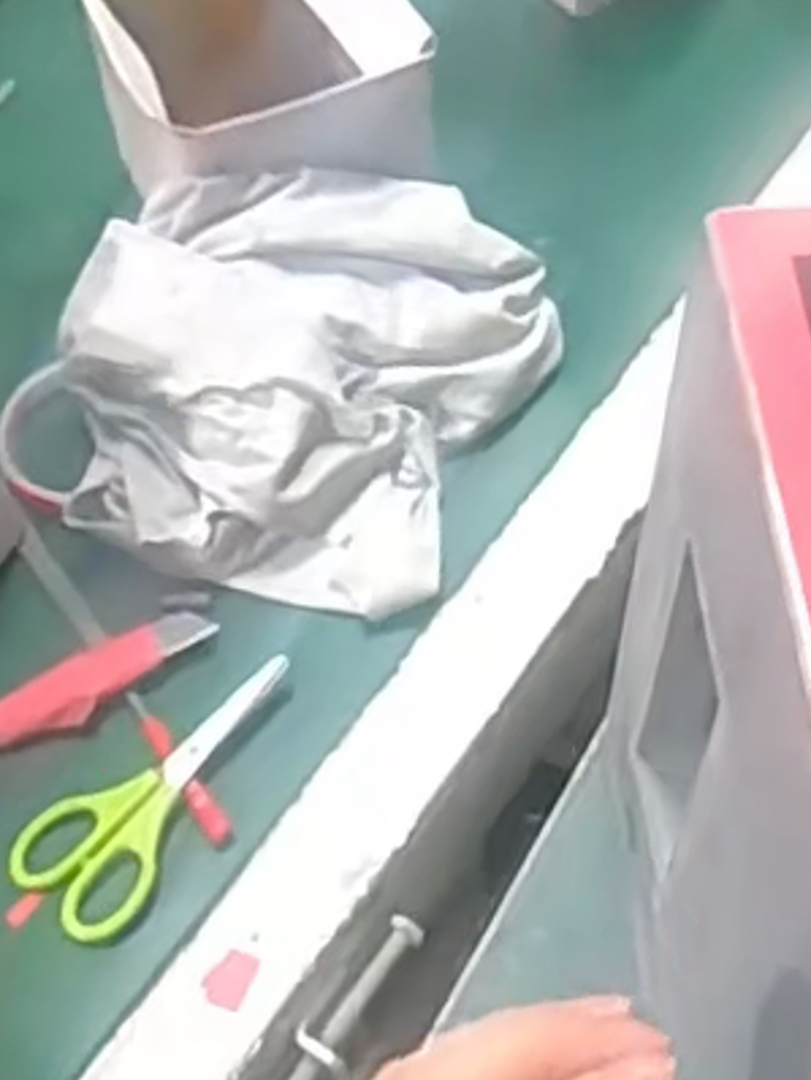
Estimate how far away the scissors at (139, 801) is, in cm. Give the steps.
Edge pixels: (38, 900), (285, 655)
True span across the view ≈ 13.8 cm
Apparent span = √((285 - 38)² + (900 - 655)²) = 348 px
Focal length ≈ 1550 px
Depth = focal length · true span / apparent span = 1550 · 13.8 / 348 = 61.5 cm
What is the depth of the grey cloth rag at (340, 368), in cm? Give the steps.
Edge pixels: (56, 349), (564, 349)
True span across the view ≈ 22.6 cm
Apparent span = 564 - 56 = 508 px
Depth = focal length · true span / apparent span = 1550 · 22.6 / 508 = 69.0 cm
